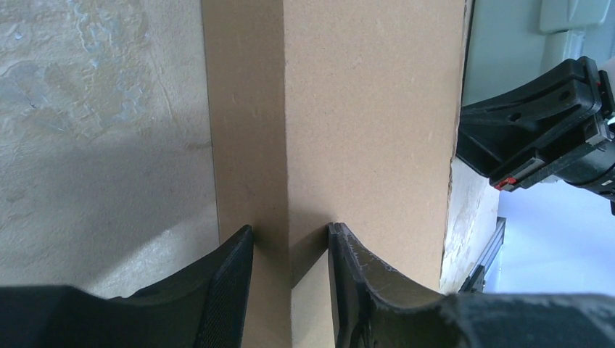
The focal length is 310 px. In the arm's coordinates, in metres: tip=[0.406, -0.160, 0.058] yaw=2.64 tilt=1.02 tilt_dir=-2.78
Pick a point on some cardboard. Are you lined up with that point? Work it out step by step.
Cardboard: pixel (333, 74)
Going straight down, the gripper lands at: (295, 227)
Offset right in the image ≈ 0.008 m
Offset up in the image ≈ 0.069 m
Image right, in the arm's axes = (cos(yaw), sin(yaw)) = (cos(2.64), sin(2.64)) = (-0.877, 0.481)
Image up, in the arm's axes = (-sin(yaw), cos(yaw)) = (-0.481, -0.877)
Move = offset right × image right + offset up × image up = 0.008 × (-0.877, 0.481) + 0.069 × (-0.481, -0.877) = (-0.040, -0.057) m
Target = tip + move = (0.406, -0.160) + (-0.040, -0.057) = (0.366, -0.217) m
Distance to move = √((-0.040)² + (-0.057)²) = 0.070 m
Lined up (within 0.02 m)? 0.070 ≥ 0.02, so no
